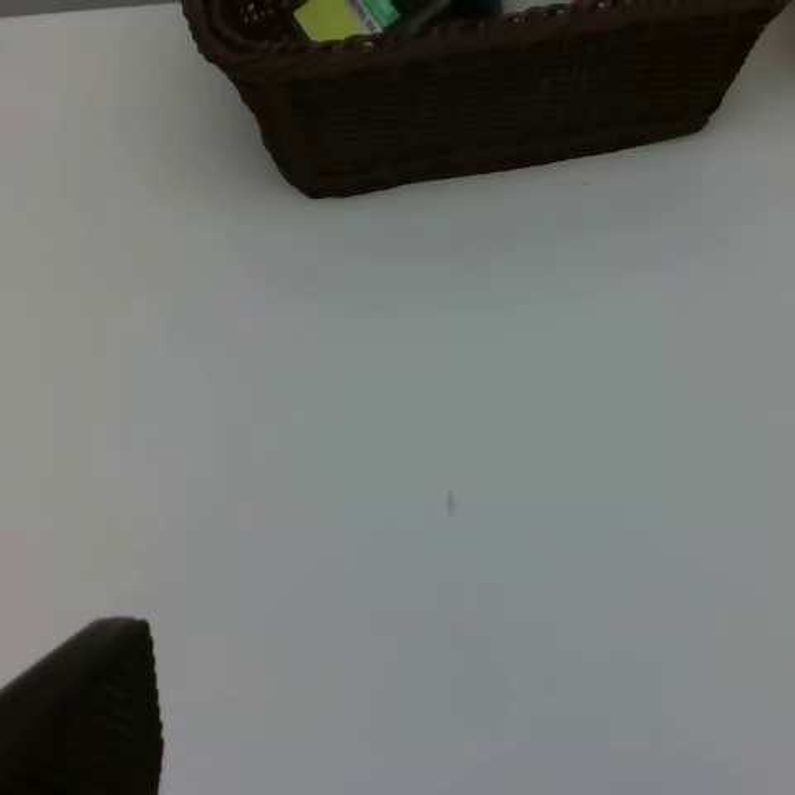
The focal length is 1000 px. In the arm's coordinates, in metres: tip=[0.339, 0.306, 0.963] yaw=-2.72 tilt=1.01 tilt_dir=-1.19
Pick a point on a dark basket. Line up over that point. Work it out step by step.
Dark basket: pixel (363, 115)
Going straight down, the gripper lands: below the picture
Error right in the picture ≈ -0.033 m
Error up in the picture ≈ 0.340 m
Picture right, in the arm's axes = (cos(yaw), sin(yaw)) = (cos(-2.72), sin(-2.72)) = (-0.912, -0.409)
Picture up, in the arm's axes = (-sin(yaw), cos(yaw)) = (0.409, -0.912)
Move = error right × picture right + error up × picture up = -0.033 × (-0.912, -0.409) + 0.340 × (0.409, -0.912) = (0.169, -0.297) m
Target = tip + move = (0.339, 0.306) + (0.169, -0.297) = (0.508, 0.009) m
Distance to move = √(0.169² + (-0.297)²) = 0.342 m
Lined up to begin with (within 0.02 m)? 0.342 ≥ 0.02, so no
